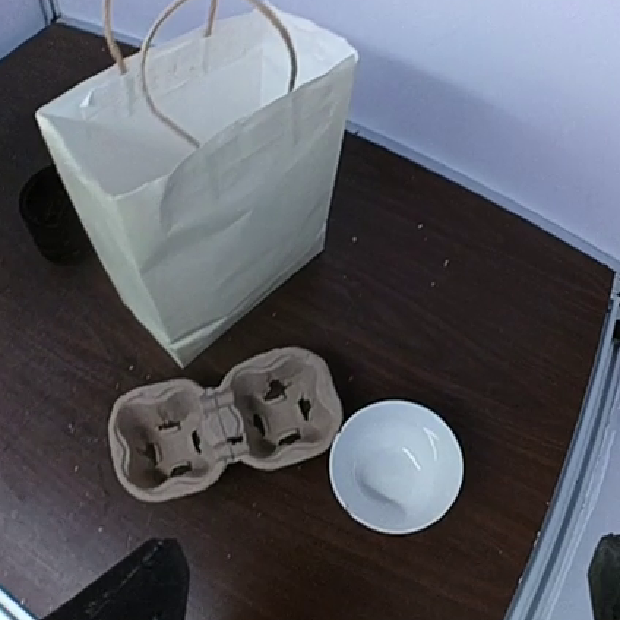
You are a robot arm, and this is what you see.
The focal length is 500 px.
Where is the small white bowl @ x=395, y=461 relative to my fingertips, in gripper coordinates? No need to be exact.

It's 1 cm right, 23 cm down and 30 cm forward in the gripper's frame.

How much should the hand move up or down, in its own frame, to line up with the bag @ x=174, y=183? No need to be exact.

5 cm up in the wrist view.

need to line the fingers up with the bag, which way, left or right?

Left.

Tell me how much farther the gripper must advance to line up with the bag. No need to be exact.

Roughly 22 cm.

